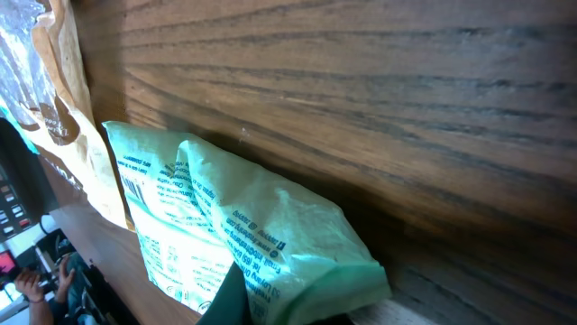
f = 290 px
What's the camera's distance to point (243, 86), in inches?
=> About 3.6 in.
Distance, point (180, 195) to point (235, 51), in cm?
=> Best guess: 5.0 cm.
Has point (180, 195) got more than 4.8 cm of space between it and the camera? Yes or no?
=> yes
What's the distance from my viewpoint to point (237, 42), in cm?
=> Around 8.8 cm.
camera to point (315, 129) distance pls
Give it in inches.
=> Roughly 3.2 in from the viewpoint.
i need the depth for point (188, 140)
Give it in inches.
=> Somewhere near 4.1 in.
